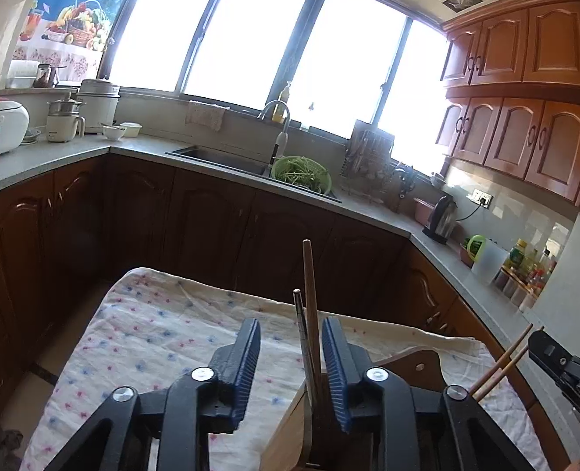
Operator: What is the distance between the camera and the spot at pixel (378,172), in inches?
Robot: Approximately 56.2 in
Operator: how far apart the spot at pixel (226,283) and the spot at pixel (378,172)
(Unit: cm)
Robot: Approximately 99.5 cm
